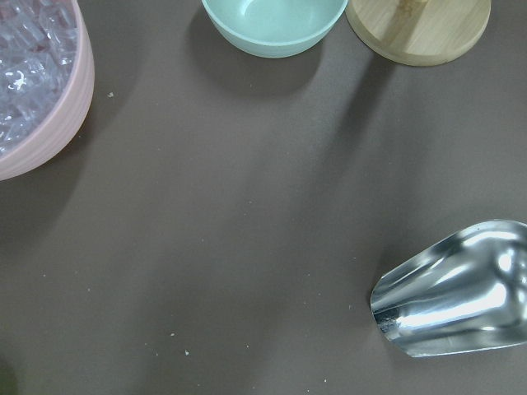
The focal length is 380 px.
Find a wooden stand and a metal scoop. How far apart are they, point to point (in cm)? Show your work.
Wooden stand: pixel (412, 32), depth ≈ 37.6 cm
Metal scoop: pixel (454, 299), depth ≈ 31.7 cm
Difference in the image plane ≈ 24.9 cm
Depth difference = 37.6 − 31.7 = 5.9 cm
Straight-line distance = √(difference in the image plane² + depth difference²) = √(24.9² + 5.9²) = 25.6 cm
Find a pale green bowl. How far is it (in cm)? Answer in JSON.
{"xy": [264, 28], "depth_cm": 37.8}
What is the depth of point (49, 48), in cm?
31.8
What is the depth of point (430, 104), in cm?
37.1
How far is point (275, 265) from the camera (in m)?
0.337
